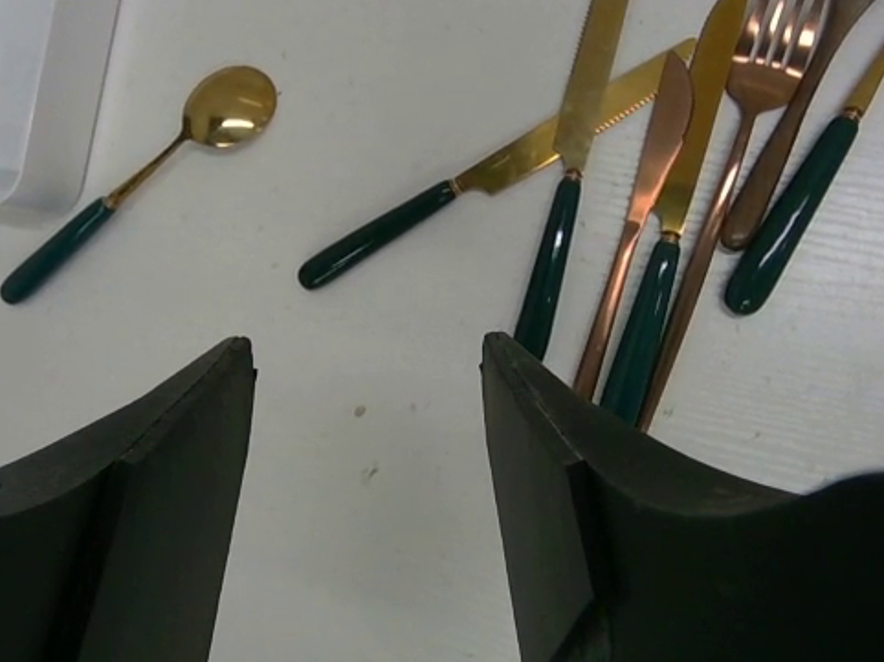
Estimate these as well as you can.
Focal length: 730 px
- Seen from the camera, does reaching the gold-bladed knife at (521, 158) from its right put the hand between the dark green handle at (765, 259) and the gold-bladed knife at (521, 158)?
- Yes.
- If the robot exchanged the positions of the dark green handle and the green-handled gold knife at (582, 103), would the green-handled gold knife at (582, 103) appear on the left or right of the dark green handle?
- Right.
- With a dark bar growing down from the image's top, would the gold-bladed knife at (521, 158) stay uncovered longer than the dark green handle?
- No.
